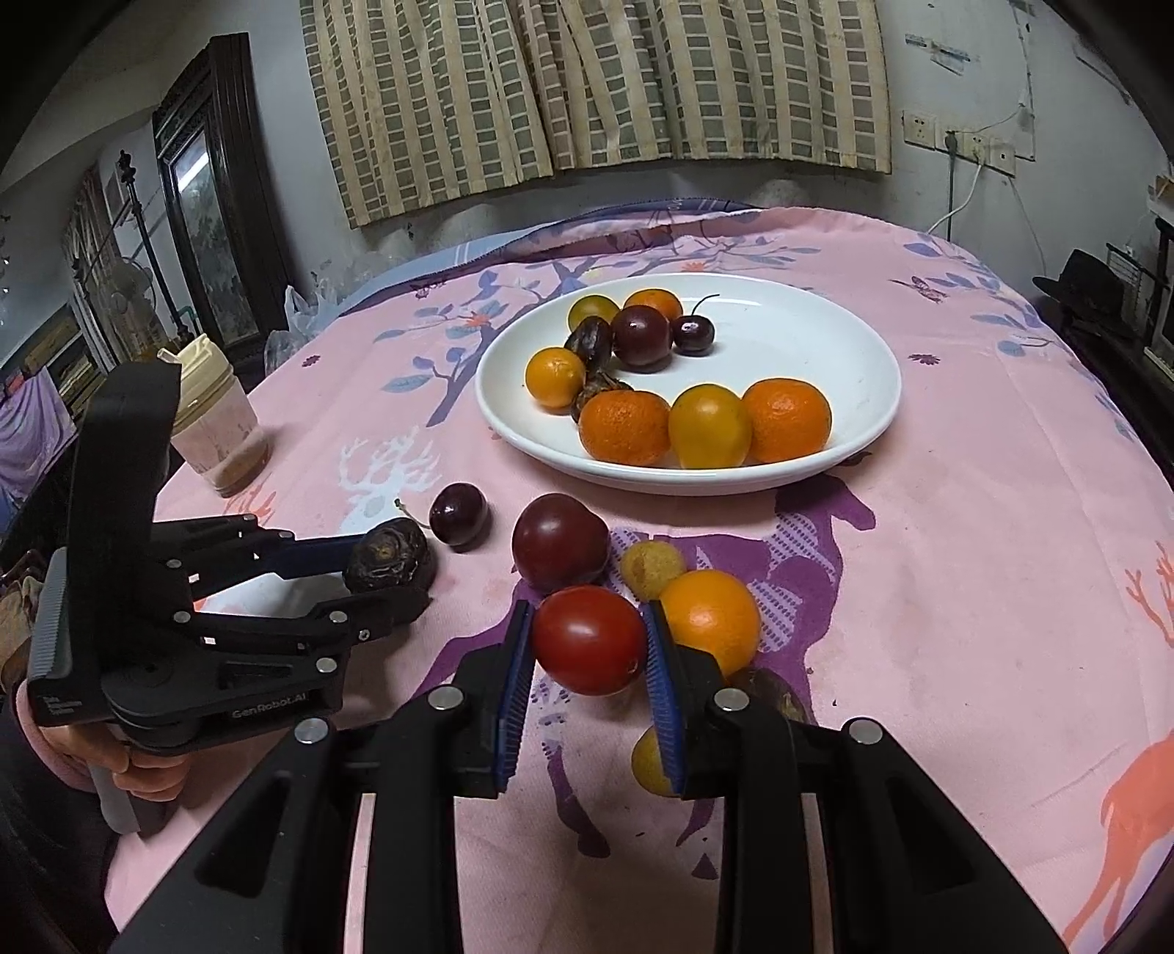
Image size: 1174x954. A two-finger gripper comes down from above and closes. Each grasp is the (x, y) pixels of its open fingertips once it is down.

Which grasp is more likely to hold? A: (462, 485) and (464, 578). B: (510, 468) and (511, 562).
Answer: A

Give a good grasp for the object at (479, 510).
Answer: [[469, 581], [478, 479]]

